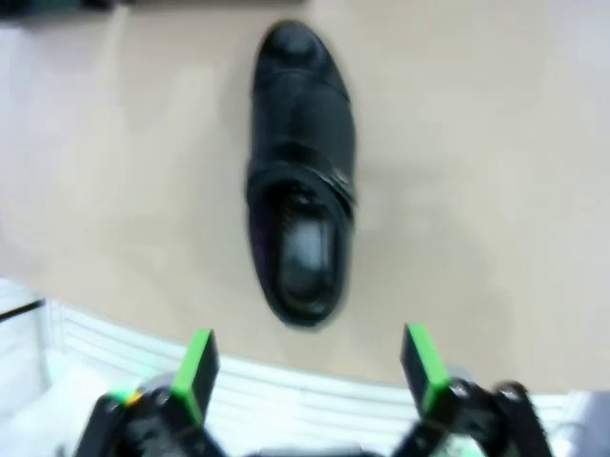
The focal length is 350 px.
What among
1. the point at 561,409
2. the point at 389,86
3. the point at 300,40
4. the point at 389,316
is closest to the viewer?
the point at 300,40

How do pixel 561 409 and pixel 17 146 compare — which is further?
pixel 561 409

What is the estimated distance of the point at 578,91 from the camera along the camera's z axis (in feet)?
0.889

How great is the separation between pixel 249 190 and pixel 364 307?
0.171 m

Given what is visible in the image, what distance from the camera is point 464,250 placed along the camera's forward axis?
1.024 ft

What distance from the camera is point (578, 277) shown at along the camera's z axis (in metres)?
0.298

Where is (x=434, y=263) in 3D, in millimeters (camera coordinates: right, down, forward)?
(122, 26, 318)

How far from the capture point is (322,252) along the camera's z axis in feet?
0.789

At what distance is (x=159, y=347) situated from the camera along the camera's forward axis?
0.523 m

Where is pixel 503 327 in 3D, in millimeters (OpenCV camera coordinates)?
(207, 97, 316)

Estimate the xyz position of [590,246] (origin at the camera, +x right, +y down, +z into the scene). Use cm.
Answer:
(31.3, 1.1, 29.2)

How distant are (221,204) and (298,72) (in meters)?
0.147

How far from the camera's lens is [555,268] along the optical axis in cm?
30.1

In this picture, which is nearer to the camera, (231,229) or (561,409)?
(231,229)

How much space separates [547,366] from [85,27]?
71.0 centimetres

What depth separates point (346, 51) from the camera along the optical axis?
29.9cm

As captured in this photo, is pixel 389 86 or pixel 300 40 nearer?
pixel 300 40

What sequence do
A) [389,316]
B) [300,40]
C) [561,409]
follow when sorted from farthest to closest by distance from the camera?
[561,409] → [389,316] → [300,40]

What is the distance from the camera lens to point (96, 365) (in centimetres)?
54.9

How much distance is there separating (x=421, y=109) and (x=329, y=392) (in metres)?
0.415

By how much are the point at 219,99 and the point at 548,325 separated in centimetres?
42.4

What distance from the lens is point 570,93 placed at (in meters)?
0.273

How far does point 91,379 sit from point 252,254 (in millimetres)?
540
